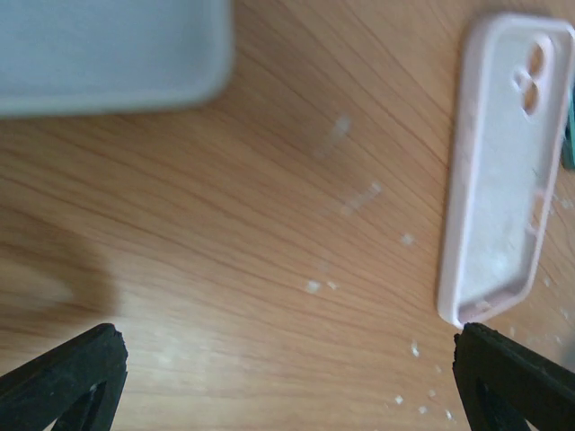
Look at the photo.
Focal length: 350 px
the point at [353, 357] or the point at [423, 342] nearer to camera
The point at [353, 357]
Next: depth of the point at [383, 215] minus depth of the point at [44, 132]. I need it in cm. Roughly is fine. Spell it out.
Seven centimetres
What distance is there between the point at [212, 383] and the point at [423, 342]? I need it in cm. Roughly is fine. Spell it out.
Twelve centimetres
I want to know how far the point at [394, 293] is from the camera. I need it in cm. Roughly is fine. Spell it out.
Seventeen centimetres
